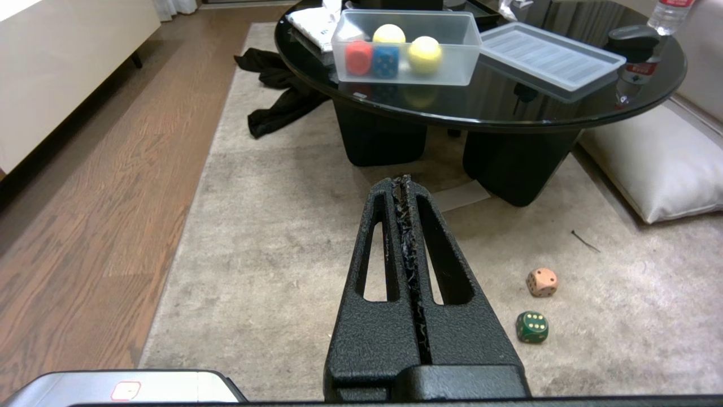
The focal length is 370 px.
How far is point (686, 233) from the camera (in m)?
0.943
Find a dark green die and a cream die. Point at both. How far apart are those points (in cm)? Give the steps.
Dark green die: pixel (532, 327), depth ≈ 71.3 cm
Cream die: pixel (542, 282), depth ≈ 79.3 cm
Offset in the image plane ≈ 9.0 cm
Depth offset = 79.3 − 71.3 = 8.0 cm
Total distance = √(offset in the image plane² + depth offset²) = √(9.0² + 8.0²) = 12.0 cm
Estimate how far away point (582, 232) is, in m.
0.951
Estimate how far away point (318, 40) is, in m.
0.764
